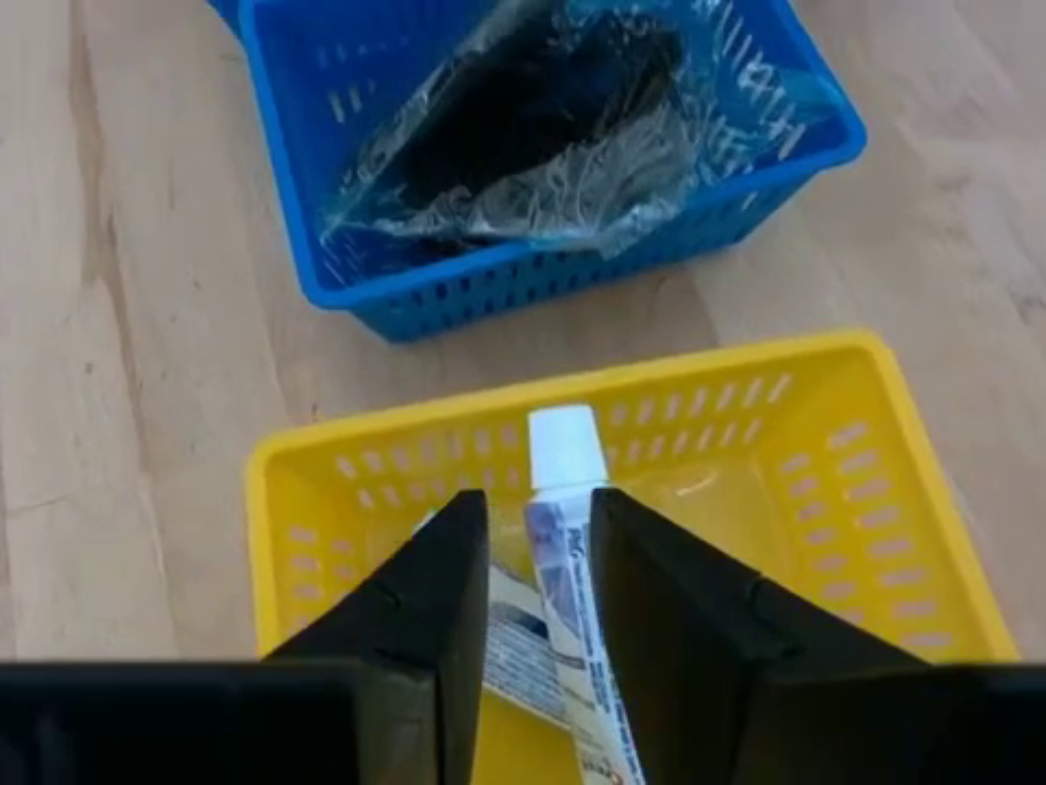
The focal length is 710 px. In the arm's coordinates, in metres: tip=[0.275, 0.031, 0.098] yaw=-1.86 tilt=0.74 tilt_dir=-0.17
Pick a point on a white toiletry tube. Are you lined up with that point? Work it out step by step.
White toiletry tube: at (567, 469)
Spot straight below the gripper: (539, 559)
Error right in the image ~ 0.007 m
Error up in the image ~ 0.019 m
Image right, in the arm's axes = (cos(yaw), sin(yaw)) = (cos(-1.86), sin(-1.86)) = (-0.285, -0.958)
Image up, in the arm's axes = (-sin(yaw), cos(yaw)) = (0.958, -0.285)
Move = error right * image right + error up * image up = 0.007 * (-0.285, -0.958) + 0.019 * (0.958, -0.285) = (0.016, -0.012) m
New position = tip + move = (0.275, 0.031) + (0.016, -0.012) = (0.291, 0.019) m
Distance to move = sqrt(0.016**2 + (-0.012)**2) = 0.02000 m
Lined up (within 0.02 m)? 0.02000 >= 0.02, so no
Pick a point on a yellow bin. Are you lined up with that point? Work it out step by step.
Yellow bin: at (765, 443)
Spot straight below the gripper: (539, 559)
Error right in the image ~ 0.066 m
Error up in the image ~ 0.039 m
Image right, in the arm's axes = (cos(yaw), sin(yaw)) = (cos(-1.86), sin(-1.86)) = (-0.285, -0.958)
Image up, in the arm's axes = (-sin(yaw), cos(yaw)) = (0.958, -0.285)
Move = error right * image right + error up * image up = 0.066 * (-0.285, -0.958) + 0.039 * (0.958, -0.285) = (0.019, -0.074) m
New position = tip + move = (0.275, 0.031) + (0.019, -0.074) = (0.294, -0.043) m
Distance to move = sqrt(0.019**2 + (-0.074)**2) = 0.076 m
Lined up (within 0.02 m)? 0.076 >= 0.02, so no
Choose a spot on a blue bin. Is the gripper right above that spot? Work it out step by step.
Blue bin: at (341, 55)
Spot straight below the gripper: (539, 559)
Error right in the image ~ -0.060 m
Error up in the image ~ 0.166 m
Image right, in the arm's axes = (cos(yaw), sin(yaw)) = (cos(-1.86), sin(-1.86)) = (-0.285, -0.958)
Image up, in the arm's axes = (-sin(yaw), cos(yaw)) = (0.958, -0.285)
Move = error right * image right + error up * image up = -0.060 * (-0.285, -0.958) + 0.166 * (0.958, -0.285) = (0.176, 0.010) m
New position = tip + move = (0.275, 0.031) + (0.176, 0.010) = (0.451, 0.041) m
Distance to move = sqrt(0.176**2 + 0.010**2) = 0.176 m
Lined up (within 0.02 m)? 0.176 >= 0.02, so no
